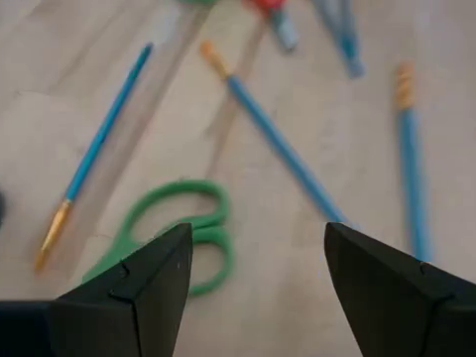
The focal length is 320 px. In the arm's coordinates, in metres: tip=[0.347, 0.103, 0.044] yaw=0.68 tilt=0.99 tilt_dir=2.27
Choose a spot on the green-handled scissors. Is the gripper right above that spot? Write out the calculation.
Green-handled scissors: pixel (208, 236)
Spot straight below the gripper: (252, 277)
Offset right in the image ≈ -0.020 m
Offset up in the image ≈ 0.018 m
Image right, in the arm's axes = (cos(yaw), sin(yaw)) = (cos(0.68), sin(0.68)) = (0.778, 0.629)
Image up, in the arm's axes = (-sin(yaw), cos(yaw)) = (-0.629, 0.778)
Move = offset right * image right + offset up * image up = -0.020 * (0.778, 0.629) + 0.018 * (-0.629, 0.778) = (-0.027, 0.001) m
Target = tip + move = (0.347, 0.103) + (-0.027, 0.001) = (0.320, 0.104) m
Distance to move = sqrt((-0.027)^2 + 0.001^2) = 0.027 m
Lined up (within 0.02 m)? 0.027 >= 0.02, so no
